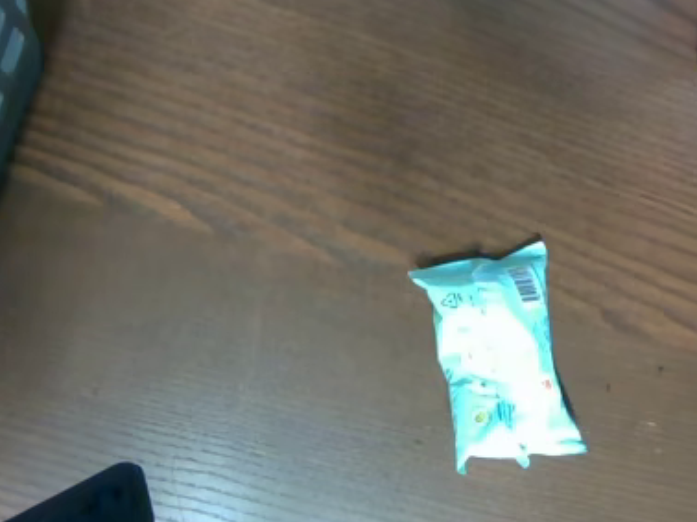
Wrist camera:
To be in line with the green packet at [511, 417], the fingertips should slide 4 centimeters to the right.
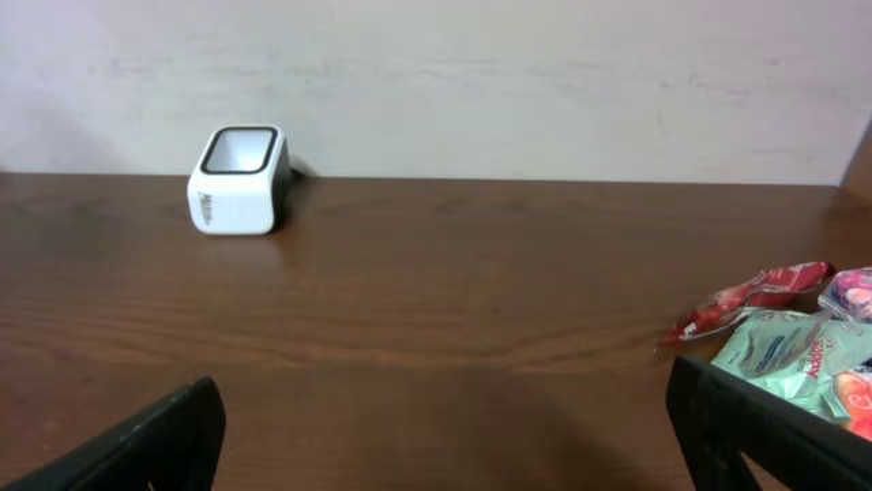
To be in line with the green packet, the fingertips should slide 24 centimeters to the right.
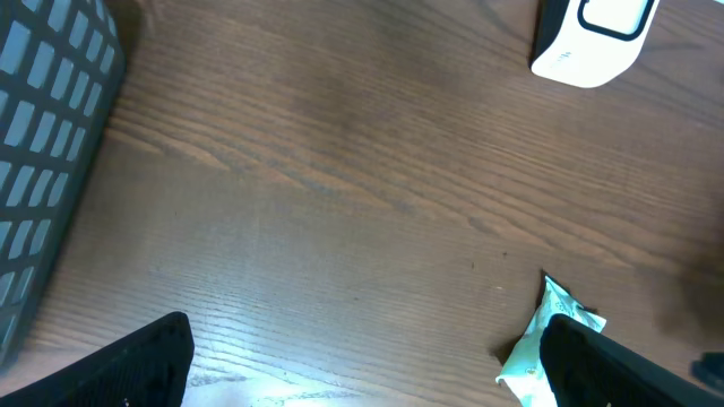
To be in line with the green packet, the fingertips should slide 17 centimeters to the right.
